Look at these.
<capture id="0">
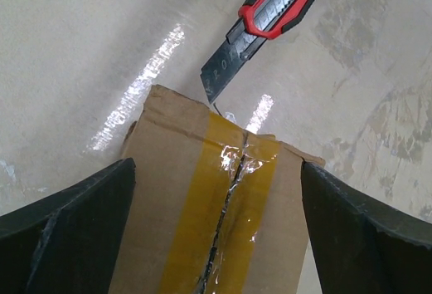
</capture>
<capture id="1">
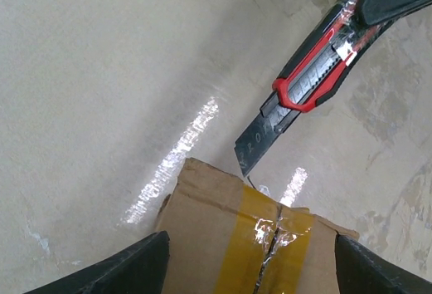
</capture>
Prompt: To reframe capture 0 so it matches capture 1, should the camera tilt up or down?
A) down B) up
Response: B

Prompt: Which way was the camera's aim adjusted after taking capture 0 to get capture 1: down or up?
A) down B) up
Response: B

